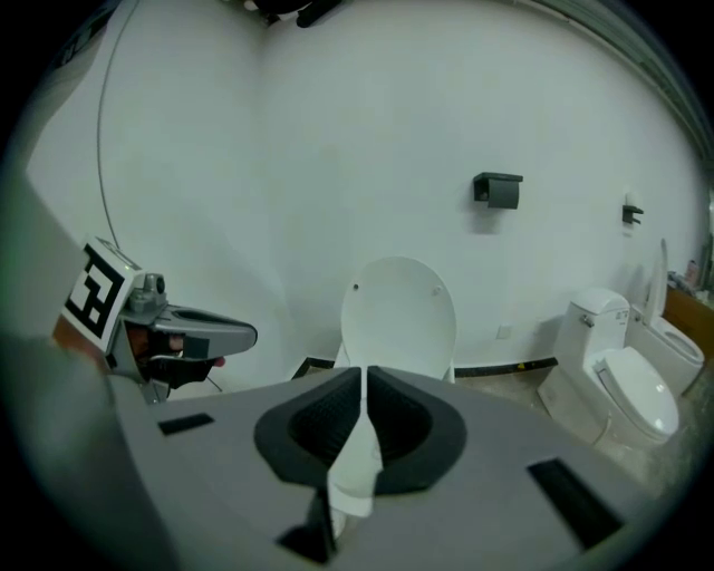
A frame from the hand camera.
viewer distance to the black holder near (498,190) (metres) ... 0.471
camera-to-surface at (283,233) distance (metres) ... 0.838
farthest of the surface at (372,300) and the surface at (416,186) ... surface at (416,186)
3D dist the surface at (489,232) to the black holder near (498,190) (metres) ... 0.196
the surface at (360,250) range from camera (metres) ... 0.778
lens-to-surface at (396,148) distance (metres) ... 0.587
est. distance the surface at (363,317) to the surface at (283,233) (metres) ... 0.641
